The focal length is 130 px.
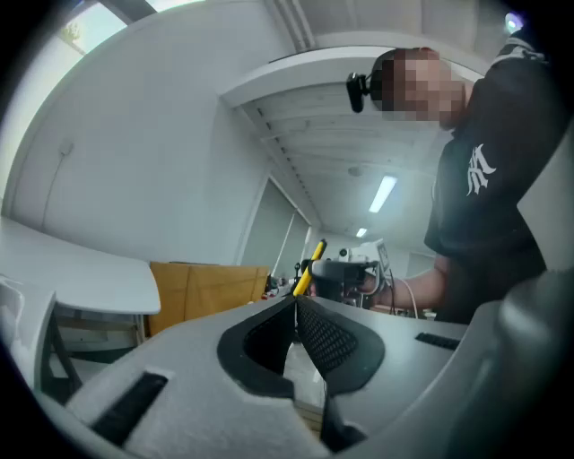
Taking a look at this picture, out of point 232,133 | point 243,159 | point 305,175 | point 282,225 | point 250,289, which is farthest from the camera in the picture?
point 282,225

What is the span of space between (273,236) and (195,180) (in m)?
2.12

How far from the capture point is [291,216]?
3.66 meters

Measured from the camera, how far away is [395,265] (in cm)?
385.1

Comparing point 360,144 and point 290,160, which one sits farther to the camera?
point 290,160

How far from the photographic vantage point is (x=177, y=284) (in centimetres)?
100.2

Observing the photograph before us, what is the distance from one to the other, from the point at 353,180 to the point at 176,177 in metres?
2.63

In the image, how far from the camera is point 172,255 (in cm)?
103.3

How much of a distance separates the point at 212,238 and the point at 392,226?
14.854 feet

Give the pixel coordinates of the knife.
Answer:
(304, 281)

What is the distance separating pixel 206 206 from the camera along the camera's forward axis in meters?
1.31

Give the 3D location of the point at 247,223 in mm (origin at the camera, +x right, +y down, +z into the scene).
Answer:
(-580, -80, 1917)

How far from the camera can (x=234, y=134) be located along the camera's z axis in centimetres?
138.3

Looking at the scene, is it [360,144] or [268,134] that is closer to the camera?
[360,144]

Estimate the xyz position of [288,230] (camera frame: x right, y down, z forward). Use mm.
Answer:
(11, 46, 3666)

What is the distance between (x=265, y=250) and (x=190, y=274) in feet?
6.05

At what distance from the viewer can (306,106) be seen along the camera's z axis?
1.22 meters

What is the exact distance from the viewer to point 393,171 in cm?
168.9
